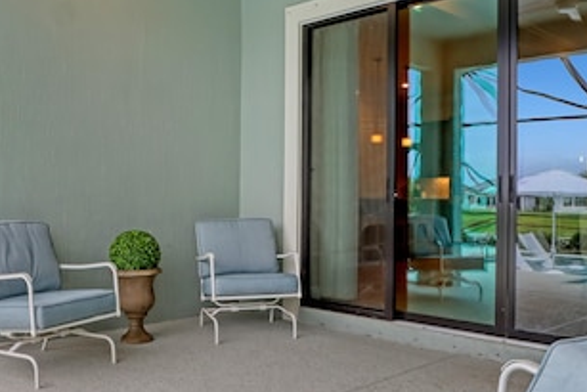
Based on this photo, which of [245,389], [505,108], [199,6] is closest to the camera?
[245,389]

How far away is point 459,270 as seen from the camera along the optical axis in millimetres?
4551

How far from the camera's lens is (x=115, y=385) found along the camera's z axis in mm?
3454

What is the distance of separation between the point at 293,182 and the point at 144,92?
1.47 m

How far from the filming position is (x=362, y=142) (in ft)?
16.4

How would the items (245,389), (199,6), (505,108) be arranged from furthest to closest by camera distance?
(199,6) → (505,108) → (245,389)

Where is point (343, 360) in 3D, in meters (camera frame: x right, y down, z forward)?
(0.33, 1.09, 4.06)

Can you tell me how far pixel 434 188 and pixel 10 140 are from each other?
3.15 meters

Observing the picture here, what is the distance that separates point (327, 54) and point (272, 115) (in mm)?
734

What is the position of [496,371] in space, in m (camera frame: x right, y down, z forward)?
(1.25, 1.09, 3.80)

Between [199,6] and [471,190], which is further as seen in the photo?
[199,6]

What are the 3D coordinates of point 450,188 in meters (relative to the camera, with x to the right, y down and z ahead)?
(1.18, -0.06, 4.57)

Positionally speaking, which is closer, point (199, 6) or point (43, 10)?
point (43, 10)

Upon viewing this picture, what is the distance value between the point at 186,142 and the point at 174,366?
2123mm

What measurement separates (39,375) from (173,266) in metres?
1.87

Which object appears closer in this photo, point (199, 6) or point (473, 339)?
point (473, 339)

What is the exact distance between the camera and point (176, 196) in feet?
17.2

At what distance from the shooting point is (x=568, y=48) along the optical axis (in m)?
4.01

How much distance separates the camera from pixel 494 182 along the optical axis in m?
4.19

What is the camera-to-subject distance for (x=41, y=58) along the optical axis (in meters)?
4.42

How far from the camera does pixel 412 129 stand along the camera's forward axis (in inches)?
188

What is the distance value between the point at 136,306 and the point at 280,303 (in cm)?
135

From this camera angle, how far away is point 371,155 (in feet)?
16.2
